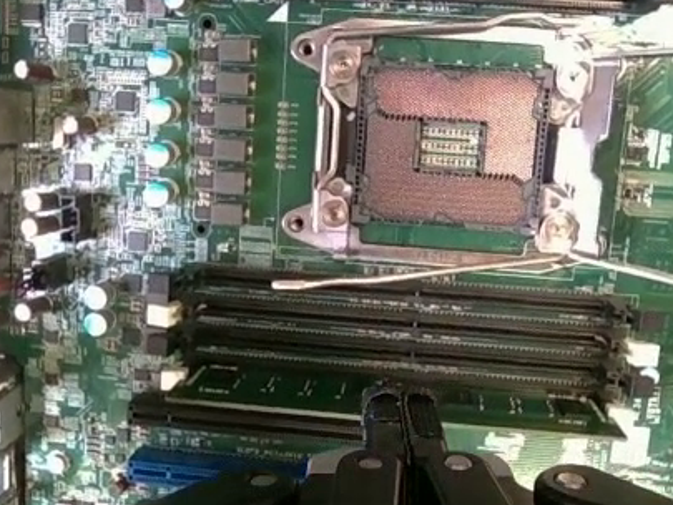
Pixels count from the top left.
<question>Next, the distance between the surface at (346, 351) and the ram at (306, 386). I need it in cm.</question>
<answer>1.9 cm</answer>
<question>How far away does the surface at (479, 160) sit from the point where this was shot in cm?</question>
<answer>20.3 cm</answer>
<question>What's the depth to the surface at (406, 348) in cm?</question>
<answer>21.4 cm</answer>
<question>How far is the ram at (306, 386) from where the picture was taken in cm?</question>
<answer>20.7 cm</answer>
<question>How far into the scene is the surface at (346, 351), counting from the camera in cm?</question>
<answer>21.8 cm</answer>
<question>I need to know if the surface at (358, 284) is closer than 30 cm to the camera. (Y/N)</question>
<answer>Y</answer>
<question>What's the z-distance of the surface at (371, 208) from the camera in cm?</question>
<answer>20.8 cm</answer>
